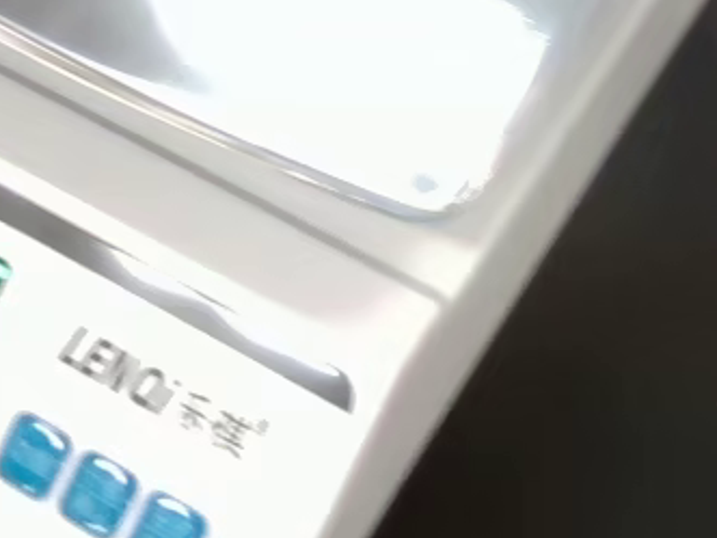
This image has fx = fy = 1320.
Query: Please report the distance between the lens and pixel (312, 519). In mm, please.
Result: 250
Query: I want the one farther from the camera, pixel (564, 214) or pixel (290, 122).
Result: pixel (564, 214)
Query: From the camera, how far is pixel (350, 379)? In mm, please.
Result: 253
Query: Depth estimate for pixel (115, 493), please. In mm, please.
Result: 262
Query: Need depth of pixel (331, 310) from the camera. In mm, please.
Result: 258
